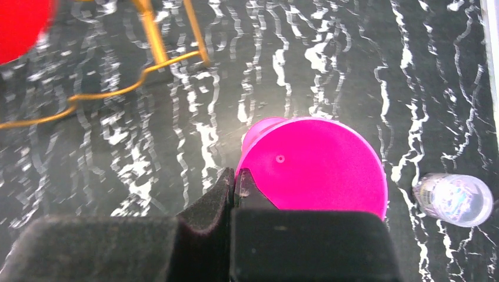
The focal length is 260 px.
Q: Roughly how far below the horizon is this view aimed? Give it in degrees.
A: 86
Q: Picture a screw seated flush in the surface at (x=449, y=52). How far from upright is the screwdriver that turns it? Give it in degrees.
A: 0
